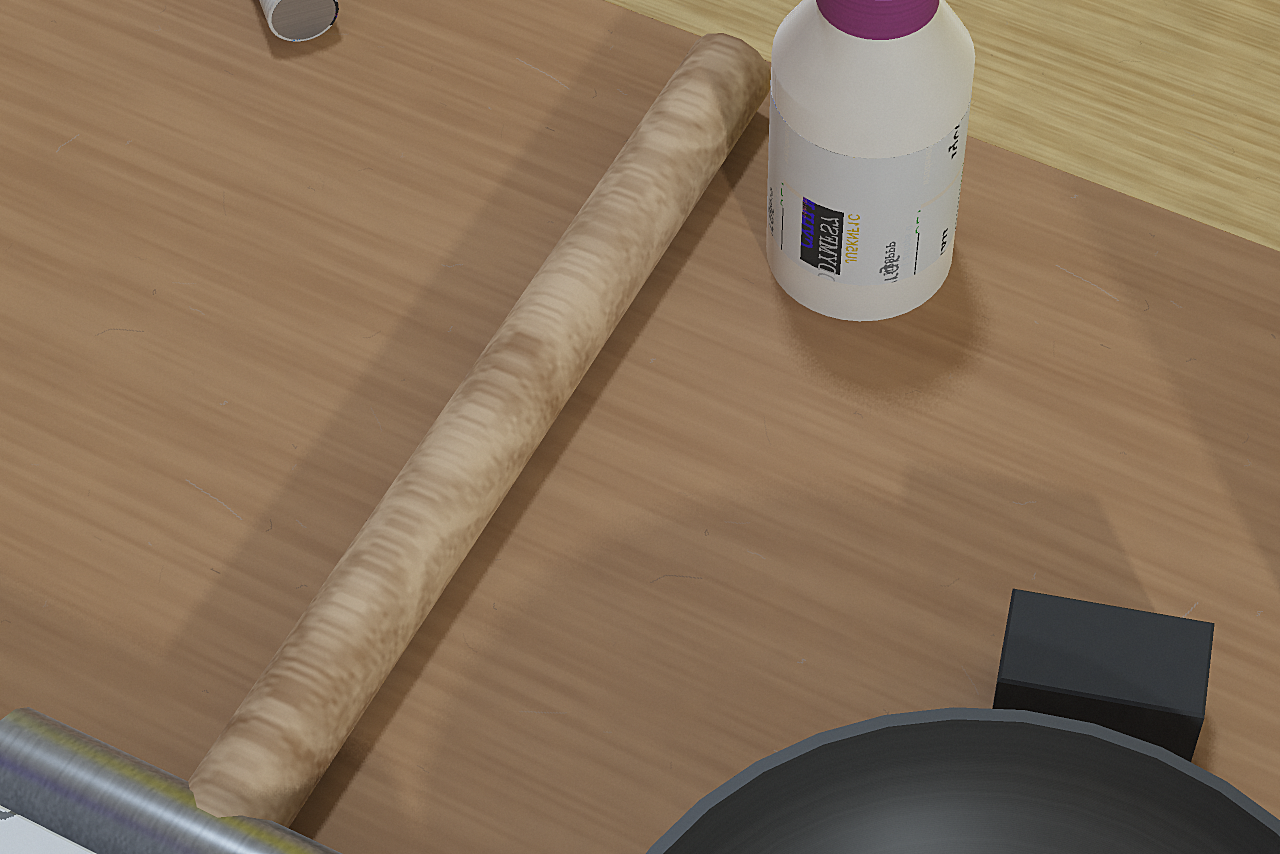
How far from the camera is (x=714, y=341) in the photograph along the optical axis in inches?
27.03

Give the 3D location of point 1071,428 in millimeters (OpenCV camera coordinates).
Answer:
(111, 0, 667)

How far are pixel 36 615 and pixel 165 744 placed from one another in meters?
0.051

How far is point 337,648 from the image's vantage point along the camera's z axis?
603 millimetres

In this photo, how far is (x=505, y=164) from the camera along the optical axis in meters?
0.725

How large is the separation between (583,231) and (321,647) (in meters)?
0.140

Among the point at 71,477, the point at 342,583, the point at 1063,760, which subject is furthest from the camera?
the point at 71,477

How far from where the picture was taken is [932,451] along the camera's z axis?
0.664m

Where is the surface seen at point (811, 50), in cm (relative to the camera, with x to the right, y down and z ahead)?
(4.2, -9.1, 63.0)

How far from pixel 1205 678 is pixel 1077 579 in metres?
0.059

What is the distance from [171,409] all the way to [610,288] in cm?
11.9

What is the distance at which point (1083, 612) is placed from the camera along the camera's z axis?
599mm

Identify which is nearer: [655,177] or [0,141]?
[655,177]

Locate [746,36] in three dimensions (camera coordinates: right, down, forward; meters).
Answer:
(0.076, -0.280, 1.860)

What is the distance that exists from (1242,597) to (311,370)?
9.65 inches

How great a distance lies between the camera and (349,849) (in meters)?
0.600

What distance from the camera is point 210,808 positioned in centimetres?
57.9

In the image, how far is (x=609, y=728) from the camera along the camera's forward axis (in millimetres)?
618

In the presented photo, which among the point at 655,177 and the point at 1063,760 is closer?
the point at 1063,760

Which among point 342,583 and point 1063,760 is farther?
point 342,583

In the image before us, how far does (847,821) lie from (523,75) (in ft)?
0.877

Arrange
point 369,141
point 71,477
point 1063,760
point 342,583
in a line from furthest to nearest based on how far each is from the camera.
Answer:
point 369,141, point 71,477, point 342,583, point 1063,760

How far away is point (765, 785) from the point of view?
0.559 meters
